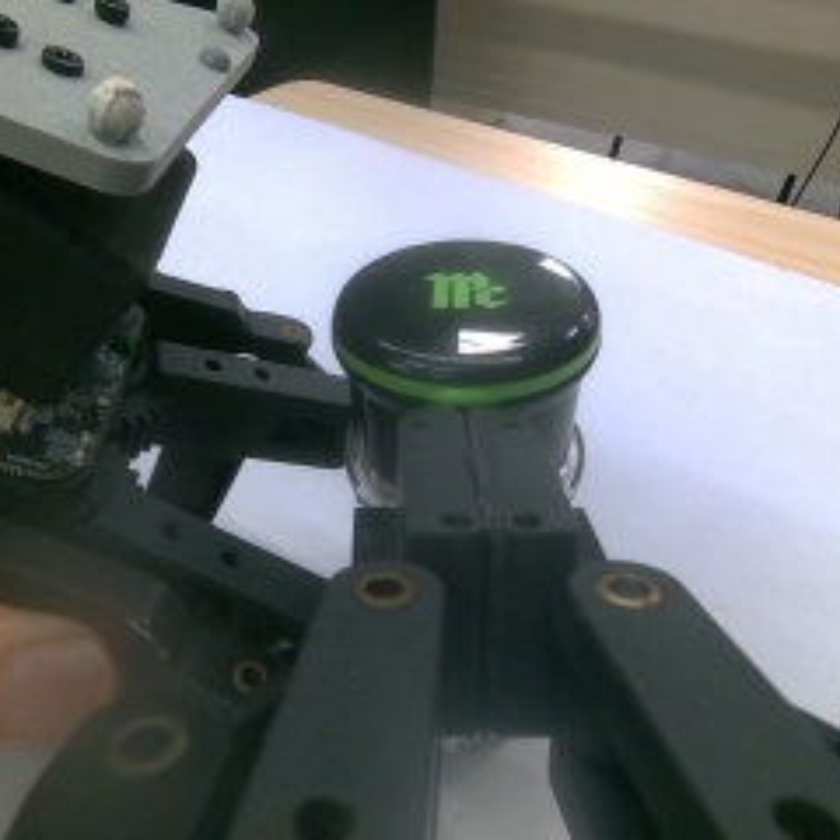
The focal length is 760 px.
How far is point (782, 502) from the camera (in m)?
0.22
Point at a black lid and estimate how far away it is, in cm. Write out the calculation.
Pixel: (467, 316)
Endpoints: (334, 323), (596, 323)
Apparent span = 596 - 334 = 262 px
Actual span ≈ 3.4 cm
Depth = focal length * actual span / apparent span = 760 * 3.4 / 262 = 9.9 cm
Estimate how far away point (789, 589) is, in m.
0.20
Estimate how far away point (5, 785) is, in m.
0.17
